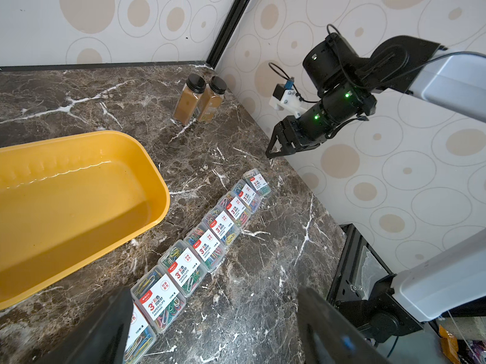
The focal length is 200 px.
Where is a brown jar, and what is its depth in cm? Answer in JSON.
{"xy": [194, 87], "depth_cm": 43.4}
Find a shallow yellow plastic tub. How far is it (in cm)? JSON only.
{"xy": [30, 208], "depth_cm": 27.8}
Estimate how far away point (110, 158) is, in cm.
36.2
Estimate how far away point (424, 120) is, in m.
0.488
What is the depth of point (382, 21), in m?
0.471
